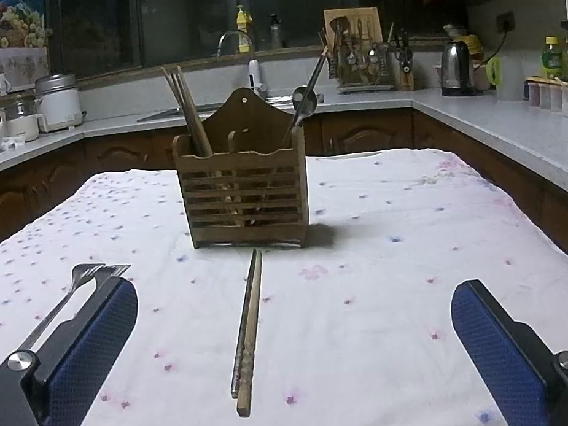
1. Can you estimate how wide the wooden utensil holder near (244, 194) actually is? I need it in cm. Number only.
15.2
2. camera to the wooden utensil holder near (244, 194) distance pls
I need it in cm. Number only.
43.3
